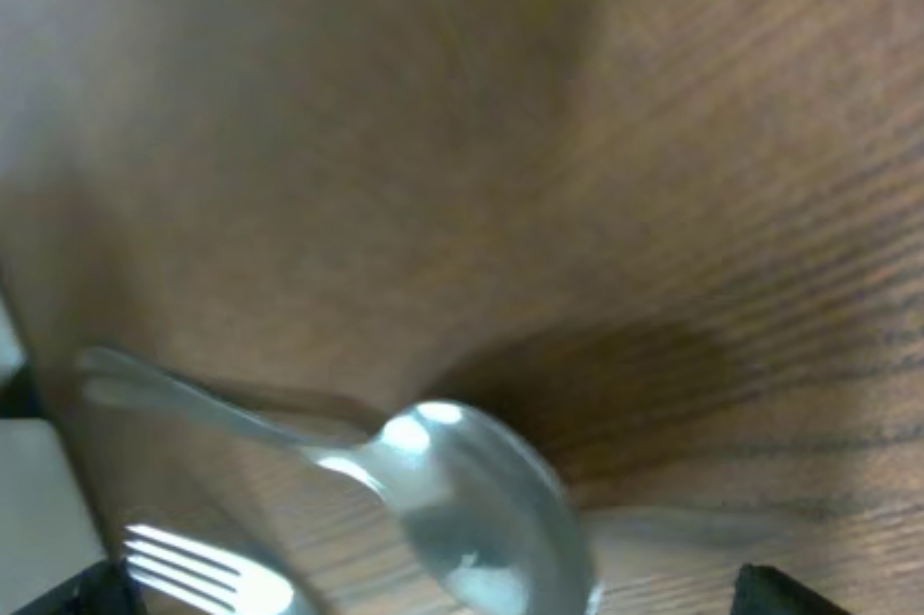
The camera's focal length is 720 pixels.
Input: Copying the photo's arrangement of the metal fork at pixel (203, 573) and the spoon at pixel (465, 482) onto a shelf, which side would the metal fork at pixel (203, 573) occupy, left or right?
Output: left
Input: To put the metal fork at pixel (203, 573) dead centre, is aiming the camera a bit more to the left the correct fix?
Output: yes
